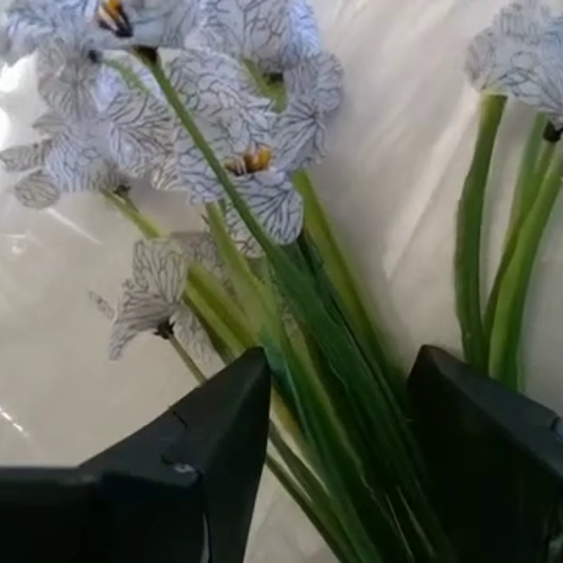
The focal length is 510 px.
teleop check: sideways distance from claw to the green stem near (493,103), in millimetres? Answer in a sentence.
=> The arm's lateral step to align the jaws with the green stem near (493,103) is 32 millimetres to the right.
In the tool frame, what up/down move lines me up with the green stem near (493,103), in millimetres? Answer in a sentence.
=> The up/down move of the end effector in its own frame that lines it up with the green stem near (493,103) is 55 millimetres up.
